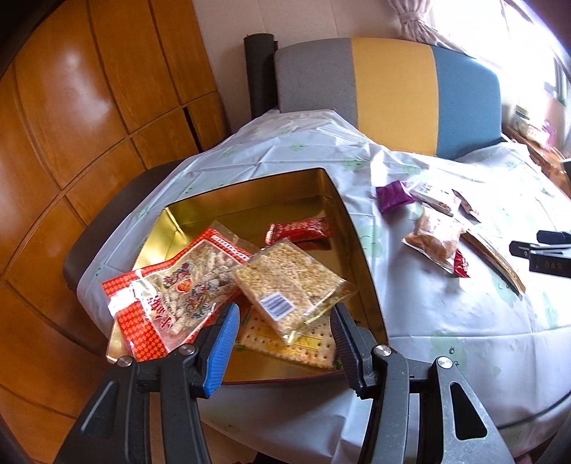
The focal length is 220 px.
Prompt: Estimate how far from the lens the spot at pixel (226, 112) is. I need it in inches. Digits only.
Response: 49.9

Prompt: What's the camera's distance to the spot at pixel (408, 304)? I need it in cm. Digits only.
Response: 19.9

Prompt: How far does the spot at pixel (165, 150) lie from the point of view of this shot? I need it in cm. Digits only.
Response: 89.7

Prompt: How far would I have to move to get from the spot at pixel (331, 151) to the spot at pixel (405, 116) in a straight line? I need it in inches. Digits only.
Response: 24.0

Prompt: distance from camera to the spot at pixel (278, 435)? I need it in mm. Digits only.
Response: 142

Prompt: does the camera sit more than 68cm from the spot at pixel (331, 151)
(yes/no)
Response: no

